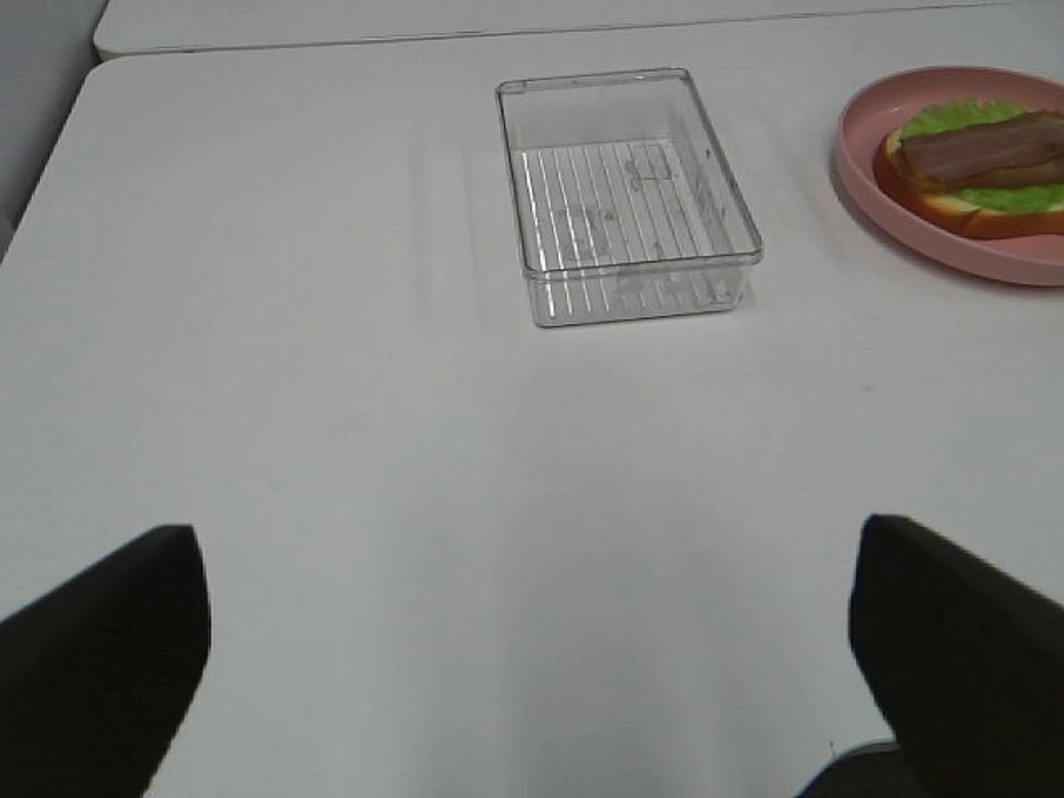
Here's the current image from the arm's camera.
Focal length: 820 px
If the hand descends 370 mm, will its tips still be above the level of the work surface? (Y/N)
N

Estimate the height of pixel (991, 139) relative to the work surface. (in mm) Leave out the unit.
46

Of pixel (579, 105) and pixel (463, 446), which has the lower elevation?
pixel (463, 446)

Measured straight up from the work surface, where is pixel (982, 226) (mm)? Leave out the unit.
17

